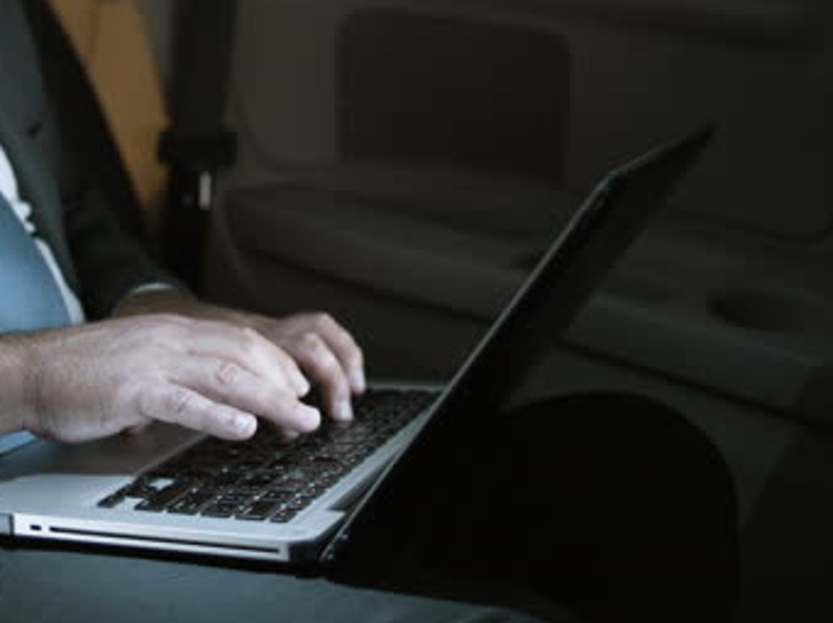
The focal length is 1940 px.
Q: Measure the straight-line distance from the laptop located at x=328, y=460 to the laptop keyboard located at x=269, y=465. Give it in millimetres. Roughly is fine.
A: roughly 31 millimetres
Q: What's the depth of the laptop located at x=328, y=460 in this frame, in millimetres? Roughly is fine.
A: roughly 902 millimetres
